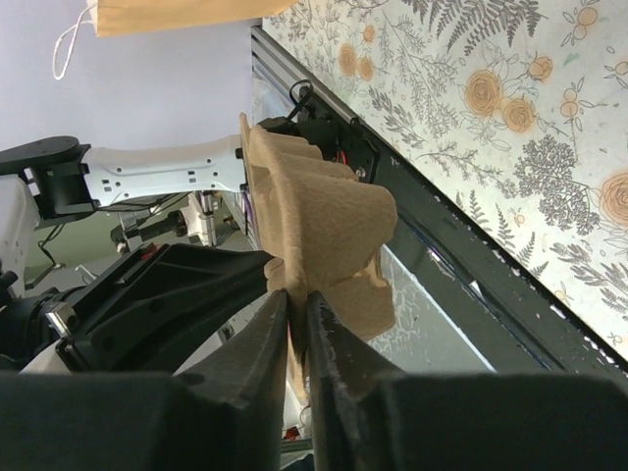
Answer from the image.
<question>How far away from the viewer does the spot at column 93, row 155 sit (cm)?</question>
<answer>49.3 cm</answer>
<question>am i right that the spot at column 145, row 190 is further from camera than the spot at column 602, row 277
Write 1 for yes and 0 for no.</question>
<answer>1</answer>
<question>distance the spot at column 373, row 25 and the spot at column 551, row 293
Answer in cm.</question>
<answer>33.7 cm</answer>
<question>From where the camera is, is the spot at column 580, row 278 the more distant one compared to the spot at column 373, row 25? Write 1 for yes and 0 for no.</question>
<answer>0</answer>
